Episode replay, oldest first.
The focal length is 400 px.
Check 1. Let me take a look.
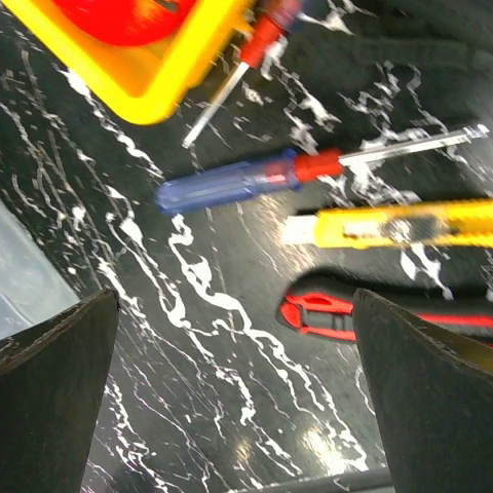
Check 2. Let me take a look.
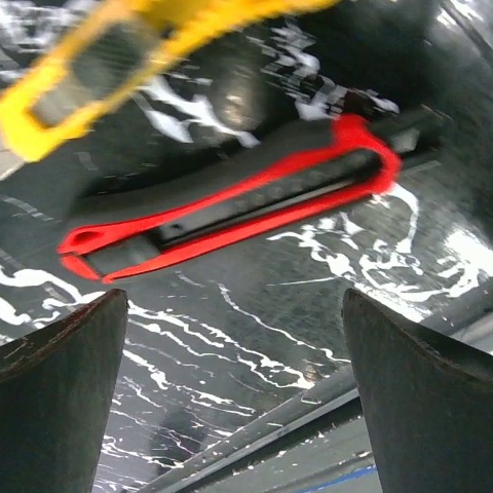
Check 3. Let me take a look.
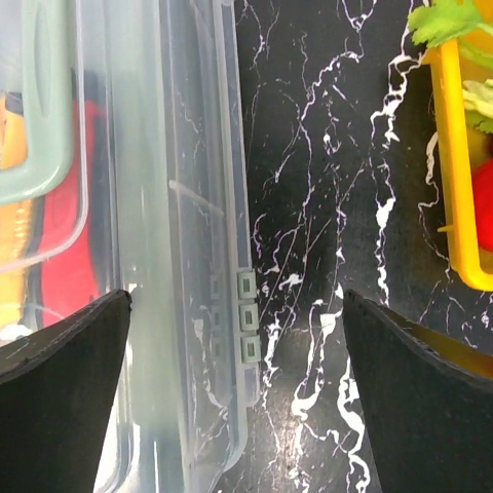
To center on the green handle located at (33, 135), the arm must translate left.
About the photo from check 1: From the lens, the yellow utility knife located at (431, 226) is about 213 millimeters away.
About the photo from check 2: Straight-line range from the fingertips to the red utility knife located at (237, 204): 36 millimeters.
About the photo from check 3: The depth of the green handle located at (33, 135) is 162 millimeters.
